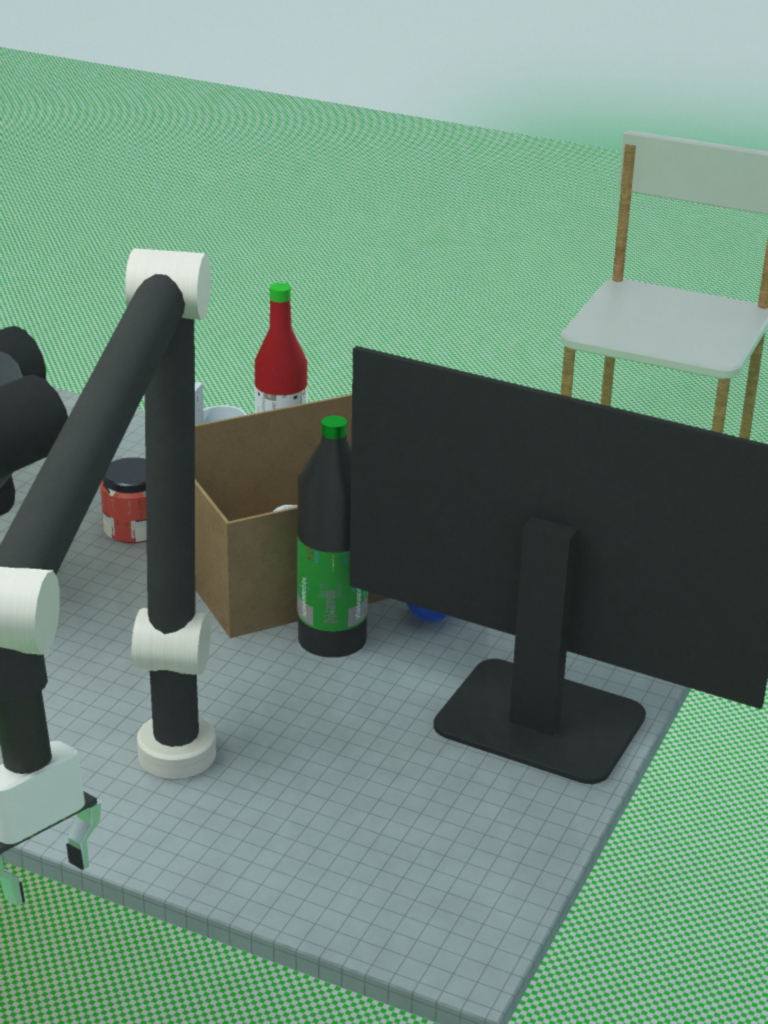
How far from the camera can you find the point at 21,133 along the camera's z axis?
679.9 centimetres

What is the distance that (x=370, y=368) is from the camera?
1.948 metres

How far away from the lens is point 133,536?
2.387 m

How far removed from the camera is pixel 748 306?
4339mm

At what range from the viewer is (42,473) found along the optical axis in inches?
58.82

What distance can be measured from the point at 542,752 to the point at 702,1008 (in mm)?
1138

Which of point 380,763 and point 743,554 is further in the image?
point 380,763

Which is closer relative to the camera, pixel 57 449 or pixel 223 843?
pixel 57 449

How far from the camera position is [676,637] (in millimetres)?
1919

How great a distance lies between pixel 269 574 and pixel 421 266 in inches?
143.71

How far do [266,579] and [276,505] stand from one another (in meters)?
0.289

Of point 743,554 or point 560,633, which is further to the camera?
point 560,633

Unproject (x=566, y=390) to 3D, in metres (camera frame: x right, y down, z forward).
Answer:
(0.445, -0.296, 4.227)

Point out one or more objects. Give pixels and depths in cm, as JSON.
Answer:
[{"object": "jar", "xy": [125, 500], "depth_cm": 235.8}, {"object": "monitor", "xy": [559, 550], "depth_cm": 190.7}]

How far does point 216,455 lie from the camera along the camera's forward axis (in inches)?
93.52

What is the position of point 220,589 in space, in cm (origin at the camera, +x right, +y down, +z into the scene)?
(-20.8, 9.8, 220.0)

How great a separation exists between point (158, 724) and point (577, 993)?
1296mm

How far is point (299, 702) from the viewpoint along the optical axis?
6.865 ft
